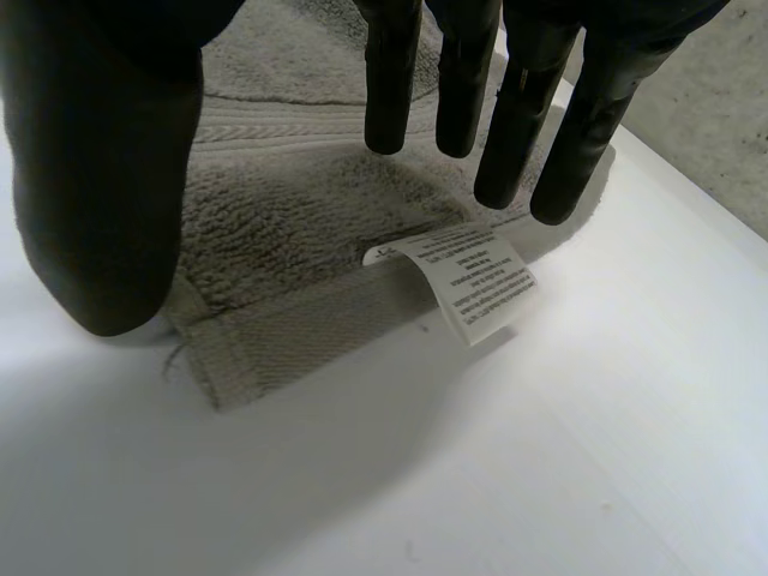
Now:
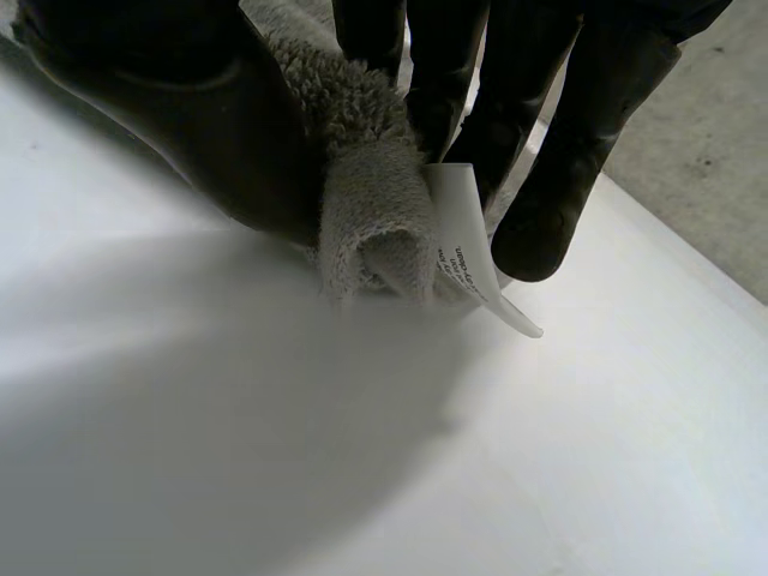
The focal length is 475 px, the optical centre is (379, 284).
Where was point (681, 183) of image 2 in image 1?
[737, 159]
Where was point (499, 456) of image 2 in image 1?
[554, 408]
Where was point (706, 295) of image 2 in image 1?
[760, 275]
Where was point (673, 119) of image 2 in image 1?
[732, 92]
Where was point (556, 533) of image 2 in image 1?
[607, 476]
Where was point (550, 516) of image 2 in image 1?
[601, 462]
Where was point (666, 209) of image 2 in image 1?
[720, 187]
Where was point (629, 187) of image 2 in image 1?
[680, 165]
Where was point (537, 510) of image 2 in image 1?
[589, 456]
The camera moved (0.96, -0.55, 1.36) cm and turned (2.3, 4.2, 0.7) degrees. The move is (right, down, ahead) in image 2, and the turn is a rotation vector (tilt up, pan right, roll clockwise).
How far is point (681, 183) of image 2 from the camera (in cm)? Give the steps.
In image 1: (737, 159)
Lens distortion: small
With the camera's turn undone = (737, 159) rotated by (-2.3, -4.2, -0.7) degrees = (681, 181)
Parallax in y = 181 - 183 = -2 px, too small to triangulate
Depth by eye: about 54.7 cm
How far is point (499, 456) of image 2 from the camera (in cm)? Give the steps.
In image 1: (554, 408)
Lens distortion: small
With the camera's turn undone = (554, 408) rotated by (-2.3, -4.2, -0.7) degrees = (519, 423)
Parallax in y = 423 - 456 = -33 px
Pixels from centre = 423 - 284 = 139 px
Depth = (focal length * move down - pixels from centre * move ahead) / parallax = (475 * (-0.55) - 139 * 1.36) / (-33) = (-261.25 - 189.04) / (-33) = -450.29 / (-33) = 13.6 cm
